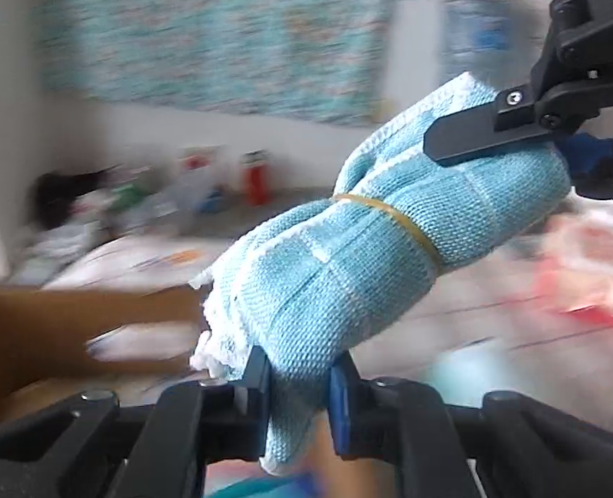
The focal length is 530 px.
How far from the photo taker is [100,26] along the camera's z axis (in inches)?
66.58

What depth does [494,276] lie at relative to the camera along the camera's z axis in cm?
63.8

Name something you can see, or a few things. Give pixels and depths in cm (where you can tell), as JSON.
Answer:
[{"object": "open cardboard box", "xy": [7, 339], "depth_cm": 40.1}, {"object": "rolled light-blue towel", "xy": [364, 246]}]

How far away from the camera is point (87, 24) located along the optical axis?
1677mm

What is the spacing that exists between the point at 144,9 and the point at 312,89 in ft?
2.22

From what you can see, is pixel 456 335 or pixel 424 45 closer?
pixel 456 335

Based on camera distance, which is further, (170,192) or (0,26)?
(170,192)

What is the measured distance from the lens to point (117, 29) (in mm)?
1708

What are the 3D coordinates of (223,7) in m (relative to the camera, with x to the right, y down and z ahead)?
(-0.290, -0.845, 1.746)

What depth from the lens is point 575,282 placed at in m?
0.55

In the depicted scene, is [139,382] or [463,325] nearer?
[139,382]

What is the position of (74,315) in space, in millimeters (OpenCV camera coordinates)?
(-180, 52, 390)

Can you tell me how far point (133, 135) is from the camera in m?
1.90

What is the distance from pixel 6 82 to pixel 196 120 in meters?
0.71

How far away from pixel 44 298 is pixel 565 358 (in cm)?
48.7

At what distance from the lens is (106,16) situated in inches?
66.09

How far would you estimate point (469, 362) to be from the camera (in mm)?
334

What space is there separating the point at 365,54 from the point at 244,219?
2.457 feet
